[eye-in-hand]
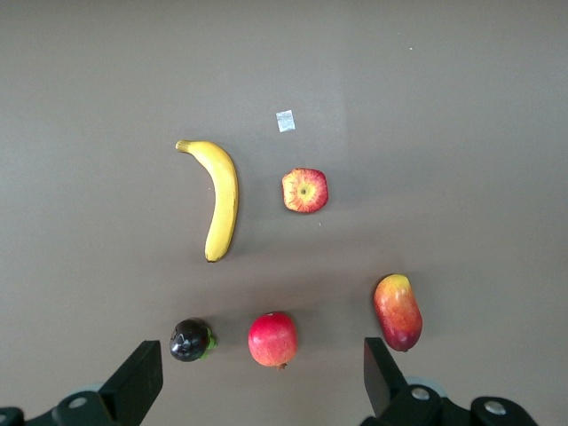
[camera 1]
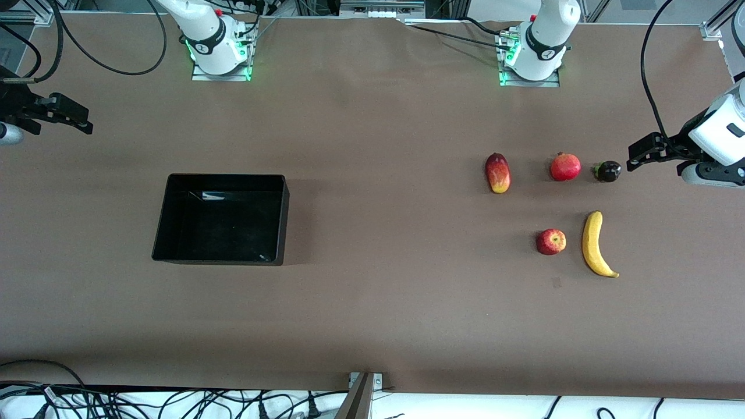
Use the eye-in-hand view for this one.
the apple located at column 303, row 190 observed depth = 0.476 m.
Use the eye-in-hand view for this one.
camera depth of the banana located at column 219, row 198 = 0.507 m.
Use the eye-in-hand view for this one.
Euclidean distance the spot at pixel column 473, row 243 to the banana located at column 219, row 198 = 0.407 m.
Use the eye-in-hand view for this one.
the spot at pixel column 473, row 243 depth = 0.549 m.
